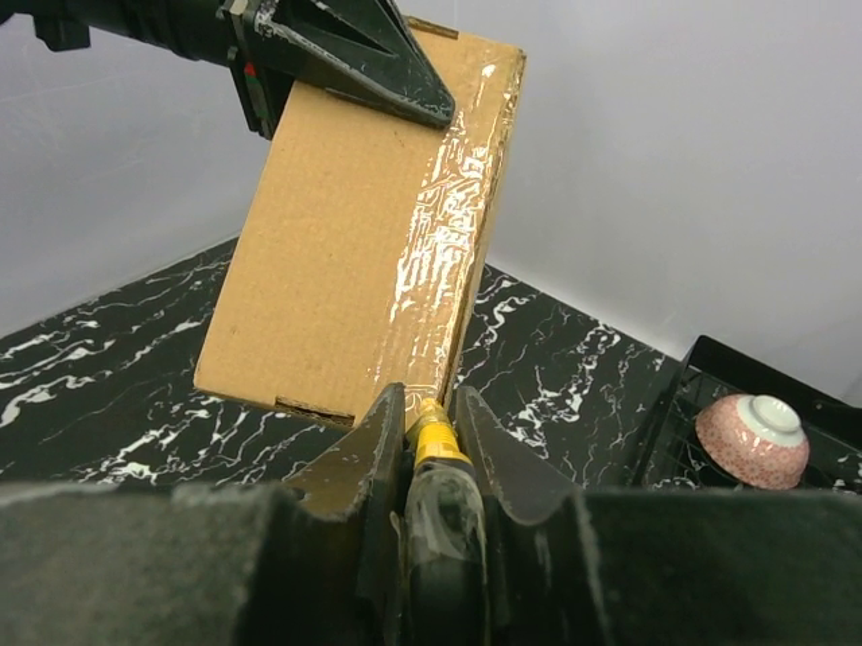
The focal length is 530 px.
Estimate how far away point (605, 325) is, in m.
0.765
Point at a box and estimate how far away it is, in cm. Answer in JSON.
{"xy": [352, 283], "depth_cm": 20.7}
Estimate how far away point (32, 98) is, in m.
0.533
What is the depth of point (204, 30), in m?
0.237
